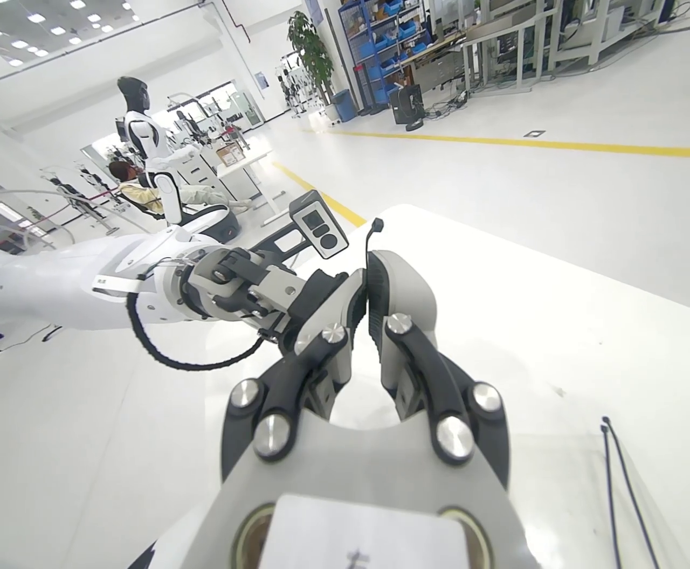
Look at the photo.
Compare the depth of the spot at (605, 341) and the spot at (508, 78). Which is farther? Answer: spot at (508, 78)
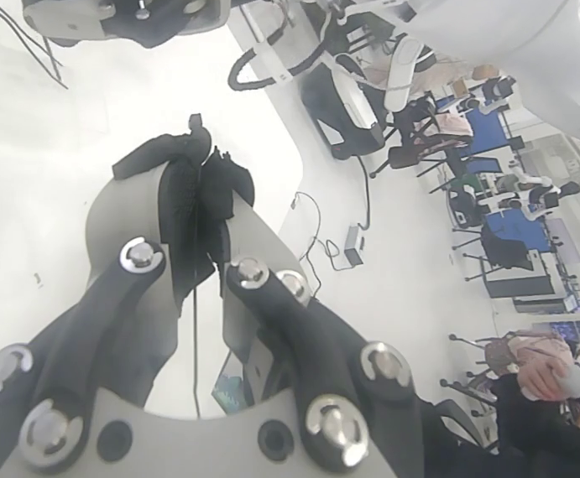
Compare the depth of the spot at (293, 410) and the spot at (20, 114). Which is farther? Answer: spot at (20, 114)
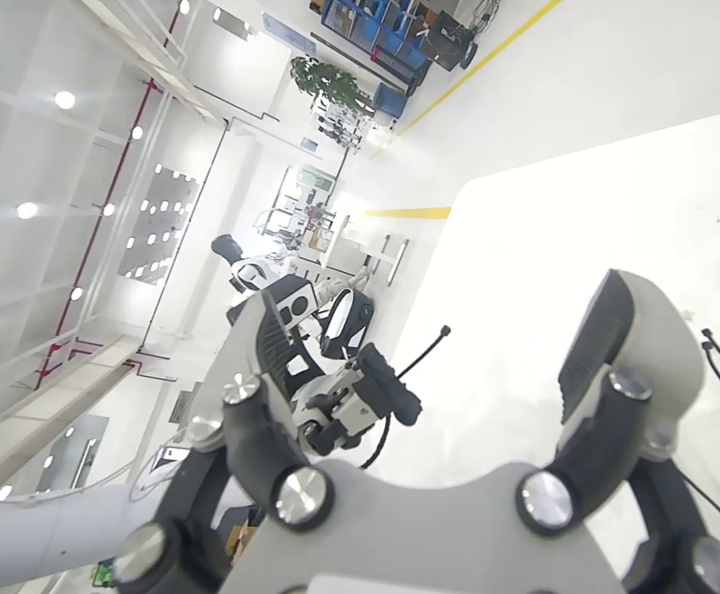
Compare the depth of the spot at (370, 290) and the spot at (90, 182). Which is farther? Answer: spot at (90, 182)
